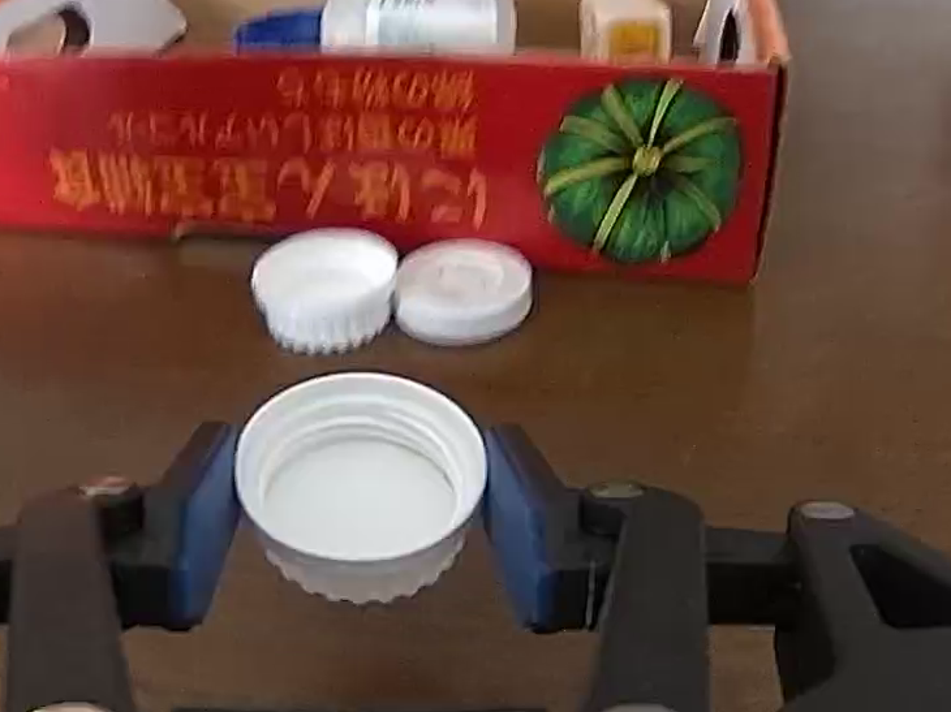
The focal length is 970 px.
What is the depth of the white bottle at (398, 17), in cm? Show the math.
Real size ≈ 8.8 cm
Edge pixels: (319, 16), (516, 19)
Apparent size = √((516 − 319)² + (19 − 16)²) = 197 px
Distance from the camera = focal length × real size ÷ apparent size = 970 × 8.8 ÷ 197 = 43.3 cm
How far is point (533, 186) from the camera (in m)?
0.283
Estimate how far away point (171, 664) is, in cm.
17.7
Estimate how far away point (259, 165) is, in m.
0.307
